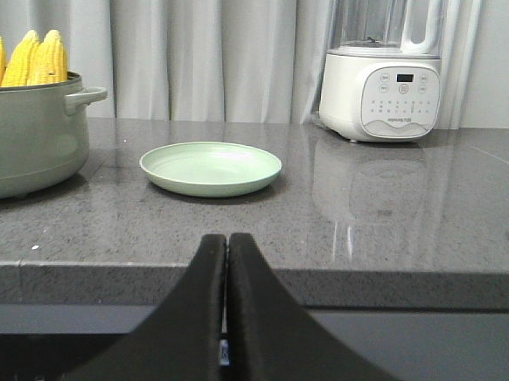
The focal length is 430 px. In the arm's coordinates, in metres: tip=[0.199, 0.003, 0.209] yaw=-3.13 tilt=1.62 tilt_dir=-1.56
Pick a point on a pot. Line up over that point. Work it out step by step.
Pot: pixel (20, 138)
Going straight down, the gripper lands: below the image
Offset right in the image ≈ -0.224 m
Offset up in the image ≈ 0.364 m
Image right, in the arm's axes = (cos(yaw), sin(yaw)) = (cos(-3.13), sin(-3.13)) = (-1.000, -0.012)
Image up, in the arm's axes = (-sin(yaw), cos(yaw)) = (0.012, -1.000)
Move = offset right * image right + offset up * image up = -0.224 * (-1.000, -0.012) + 0.364 * (0.012, -1.000) = (0.228, -0.361) m
New position = tip + move = (0.199, 0.003) + (0.228, -0.361) = (0.427, -0.358) m
Distance to move = sqrt(0.228^2 + (-0.361)^2) = 0.427 m
Lined up before the move (within 0.02 m)? 0.427 >= 0.02, so no
